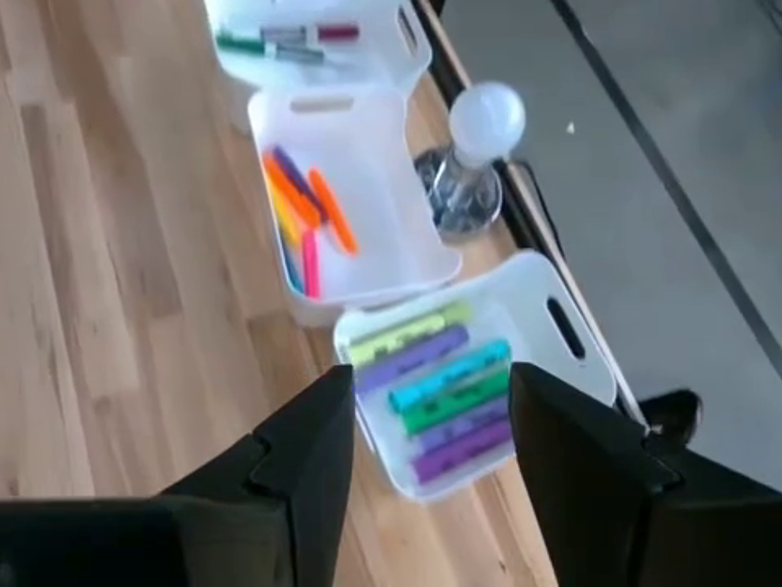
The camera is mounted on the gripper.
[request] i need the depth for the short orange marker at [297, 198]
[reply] Roughly 482mm.
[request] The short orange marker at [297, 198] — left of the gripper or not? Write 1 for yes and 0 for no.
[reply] 1
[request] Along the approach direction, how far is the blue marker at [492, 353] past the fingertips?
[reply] Roughly 312mm.
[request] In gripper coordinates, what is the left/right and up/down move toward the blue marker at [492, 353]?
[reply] Right by 79mm, down by 151mm.
